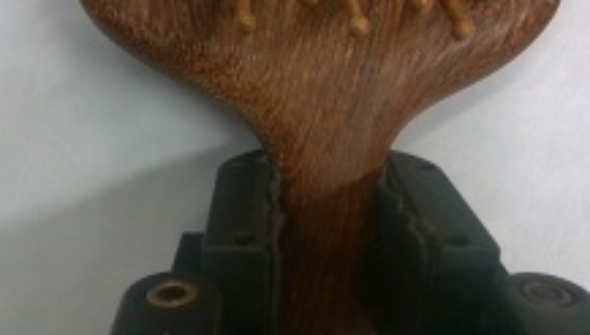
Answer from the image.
- What distance separates the brown wooden paddle hairbrush at 324,34 from the camera? (Unit: centimetres)
- Approximately 8 centimetres
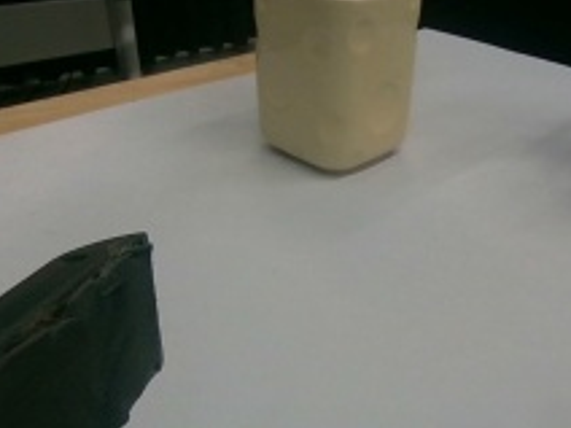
- What distance separates the cup at 338,68 from the camera? (Unit: centimetres)
- Approximately 34 centimetres
